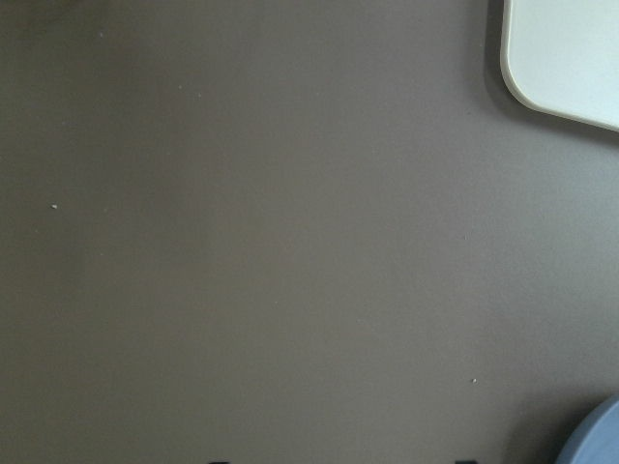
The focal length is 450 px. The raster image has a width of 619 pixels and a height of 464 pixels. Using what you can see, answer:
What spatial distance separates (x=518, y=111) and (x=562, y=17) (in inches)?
3.55

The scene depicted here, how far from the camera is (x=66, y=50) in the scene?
0.252 metres

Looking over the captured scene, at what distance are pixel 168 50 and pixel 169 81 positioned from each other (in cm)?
1.9

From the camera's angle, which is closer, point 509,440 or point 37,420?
point 37,420

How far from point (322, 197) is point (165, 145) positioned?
10.1 centimetres

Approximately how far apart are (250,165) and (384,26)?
137mm

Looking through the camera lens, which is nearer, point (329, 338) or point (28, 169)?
point (28, 169)

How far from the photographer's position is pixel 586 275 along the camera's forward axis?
0.350 metres

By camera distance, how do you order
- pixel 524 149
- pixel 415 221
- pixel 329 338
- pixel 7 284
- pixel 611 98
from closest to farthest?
pixel 7 284 < pixel 329 338 < pixel 415 221 < pixel 524 149 < pixel 611 98

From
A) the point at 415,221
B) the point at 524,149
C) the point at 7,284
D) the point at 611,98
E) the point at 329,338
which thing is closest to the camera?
the point at 7,284

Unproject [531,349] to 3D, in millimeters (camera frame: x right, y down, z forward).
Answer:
(164, 85, 332)

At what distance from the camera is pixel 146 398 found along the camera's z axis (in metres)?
0.256

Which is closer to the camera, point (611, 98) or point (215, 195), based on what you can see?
point (215, 195)

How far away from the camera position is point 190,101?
270mm

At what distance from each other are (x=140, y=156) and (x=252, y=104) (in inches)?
2.94

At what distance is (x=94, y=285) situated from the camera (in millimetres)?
251

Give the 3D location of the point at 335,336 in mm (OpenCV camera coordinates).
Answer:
(16, 66, 289)

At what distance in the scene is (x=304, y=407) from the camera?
0.924 ft

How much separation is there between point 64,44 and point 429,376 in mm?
305

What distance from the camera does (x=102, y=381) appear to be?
0.250 m

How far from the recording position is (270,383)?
0.276m

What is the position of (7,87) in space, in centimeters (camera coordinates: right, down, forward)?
(-16.5, -8.0, 24.3)

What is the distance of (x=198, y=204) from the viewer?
0.269 m
